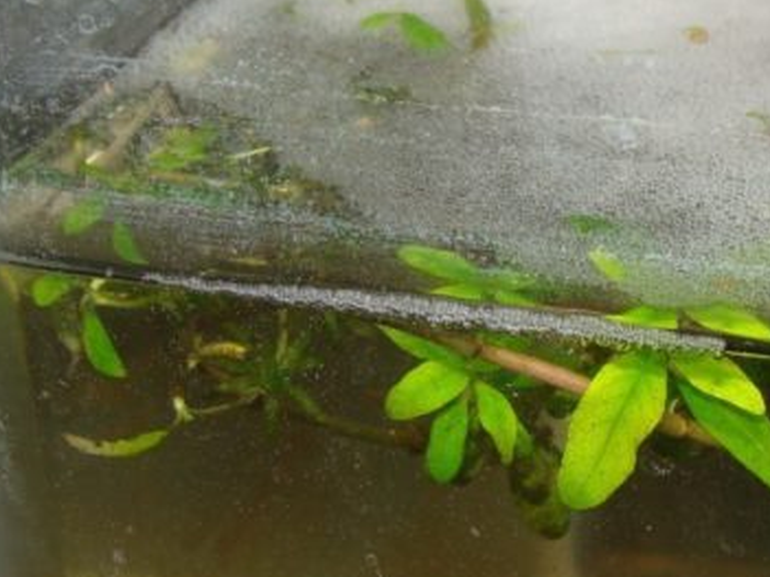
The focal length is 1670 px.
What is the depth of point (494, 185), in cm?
26.1
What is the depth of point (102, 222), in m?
0.257
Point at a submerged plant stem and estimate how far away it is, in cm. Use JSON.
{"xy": [696, 433], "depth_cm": 24.3}
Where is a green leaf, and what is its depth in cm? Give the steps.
Location: (610, 426)
Opposite edges: (571, 507), (648, 352)
Span in pixels = √((648 - 571)² + (507 - 352)²) = 173 px
True span ≈ 2.5 cm
Distance = focal length · true span / span in pixels = 1670 · 2.5 / 173 = 24.1 cm
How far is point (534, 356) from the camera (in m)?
0.247
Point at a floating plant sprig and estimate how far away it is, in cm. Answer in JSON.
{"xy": [646, 396], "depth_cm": 23.9}
